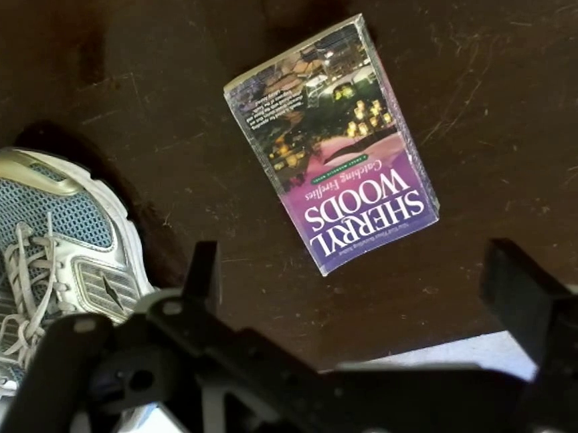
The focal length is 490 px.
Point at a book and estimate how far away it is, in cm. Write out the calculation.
Position in the image: (314, 106)
Edges: (290, 49), (383, 244)
Size in the image = sqrt((383 - 290)**2 + (244 - 49)**2) = 216 px
True size ~ 17.1 cm
Distance from the camera = focal length * true size / size in the image = 490 * 17.1 / 216 = 38.8 cm
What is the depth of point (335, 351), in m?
0.493
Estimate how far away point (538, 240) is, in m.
0.425
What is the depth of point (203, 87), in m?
0.390
